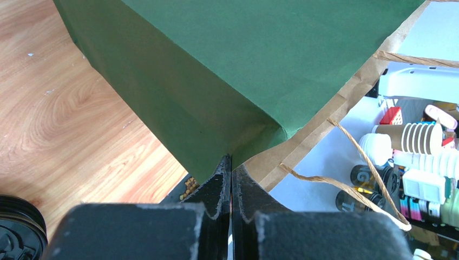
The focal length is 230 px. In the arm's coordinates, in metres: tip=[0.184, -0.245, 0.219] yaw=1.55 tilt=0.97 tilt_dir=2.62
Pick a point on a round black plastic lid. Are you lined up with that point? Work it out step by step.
Round black plastic lid: pixel (23, 227)
Spot straight below the gripper: (142, 133)
Offset right in the image: about -0.120 m
Offset up in the image: about -0.075 m
Image right, in the arm's axes = (cos(yaw), sin(yaw)) = (cos(1.55), sin(1.55)) = (0.021, 1.000)
Image up, in the arm's axes = (-sin(yaw), cos(yaw)) = (-1.000, 0.021)
Move = offset right * image right + offset up * image up = -0.120 * (0.021, 1.000) + (-0.075) * (-1.000, 0.021) = (0.072, -0.122) m
Target = tip + move = (0.184, -0.245) + (0.072, -0.122) = (0.256, -0.367) m
Distance to move = sqrt(0.072^2 + (-0.122)^2) = 0.142 m
Lined up (within 0.02 m)? 0.142 >= 0.02, so no
